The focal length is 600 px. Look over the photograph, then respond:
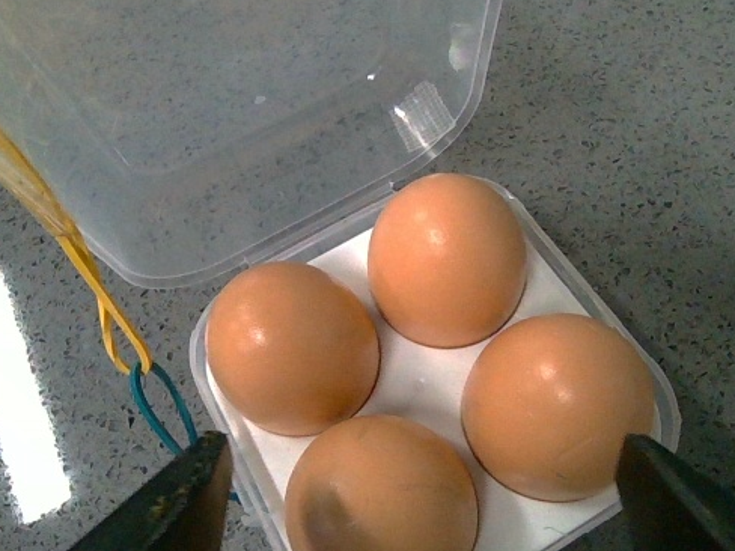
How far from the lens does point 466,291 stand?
14.4 cm

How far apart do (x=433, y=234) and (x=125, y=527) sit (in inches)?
3.71

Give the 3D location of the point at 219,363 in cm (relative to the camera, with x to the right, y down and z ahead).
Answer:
(-3.6, 2.1, 14.2)

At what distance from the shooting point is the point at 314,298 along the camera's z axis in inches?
5.60

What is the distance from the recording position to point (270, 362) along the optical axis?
0.445 feet

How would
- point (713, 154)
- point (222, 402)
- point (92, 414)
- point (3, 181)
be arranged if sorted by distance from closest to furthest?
point (3, 181)
point (222, 402)
point (92, 414)
point (713, 154)

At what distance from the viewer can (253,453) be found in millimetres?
149

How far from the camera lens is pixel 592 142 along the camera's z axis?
0.223 m

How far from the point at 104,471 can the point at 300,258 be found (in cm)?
9.2

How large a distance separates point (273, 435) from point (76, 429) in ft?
0.267

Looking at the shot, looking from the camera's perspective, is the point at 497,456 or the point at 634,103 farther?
the point at 634,103

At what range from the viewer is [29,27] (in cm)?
10.7

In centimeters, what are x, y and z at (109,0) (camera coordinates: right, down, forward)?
(-5.4, -5.7, 12.8)

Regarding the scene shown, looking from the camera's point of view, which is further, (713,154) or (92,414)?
(713,154)

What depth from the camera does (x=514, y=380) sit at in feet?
0.415

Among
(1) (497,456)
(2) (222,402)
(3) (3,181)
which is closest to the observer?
(3) (3,181)

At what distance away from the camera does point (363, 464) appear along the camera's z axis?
118 millimetres

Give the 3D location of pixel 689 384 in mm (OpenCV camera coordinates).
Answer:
(95, 32, 175)

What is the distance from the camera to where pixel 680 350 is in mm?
181

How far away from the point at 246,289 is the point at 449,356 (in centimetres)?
5.6

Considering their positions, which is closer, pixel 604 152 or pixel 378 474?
pixel 378 474

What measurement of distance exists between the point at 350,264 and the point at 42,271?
0.417ft

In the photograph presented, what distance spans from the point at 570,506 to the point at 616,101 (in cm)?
16.0
